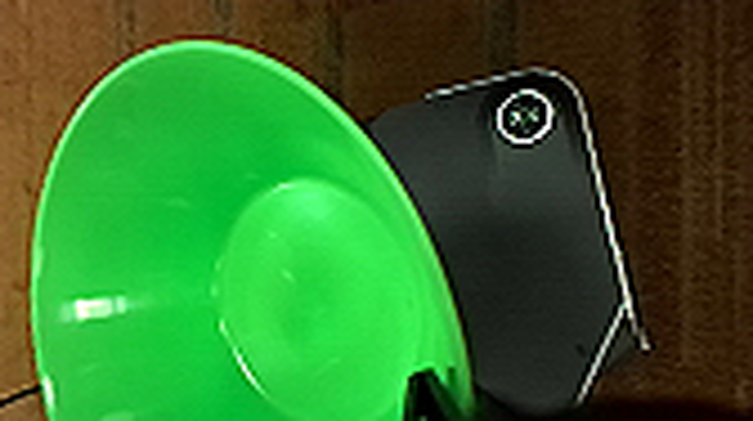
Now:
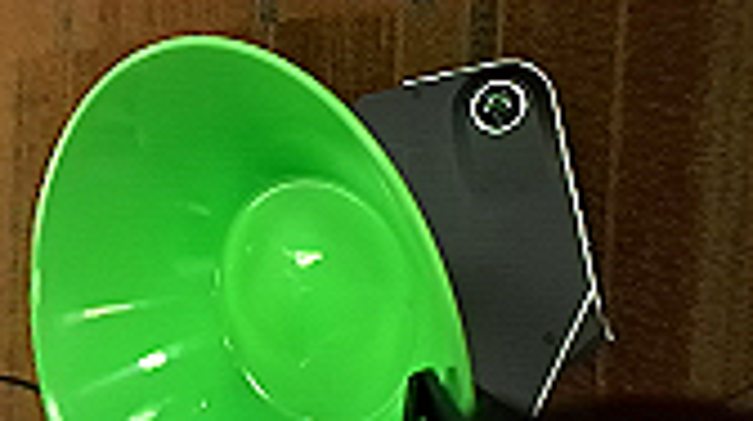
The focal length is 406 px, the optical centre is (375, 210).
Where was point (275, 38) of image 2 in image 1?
hidden
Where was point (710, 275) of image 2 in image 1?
out of view
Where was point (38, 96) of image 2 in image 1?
hidden
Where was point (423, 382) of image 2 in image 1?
on the gripper
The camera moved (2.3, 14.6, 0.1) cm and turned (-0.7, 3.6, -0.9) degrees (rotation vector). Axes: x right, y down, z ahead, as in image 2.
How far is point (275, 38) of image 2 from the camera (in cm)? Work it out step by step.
In image 1: hidden, so can't triangulate
Estimated depth ~ 82.7 cm
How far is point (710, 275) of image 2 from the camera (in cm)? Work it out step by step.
In image 1: out of view, so can't triangulate
Estimated depth ~ 58.5 cm
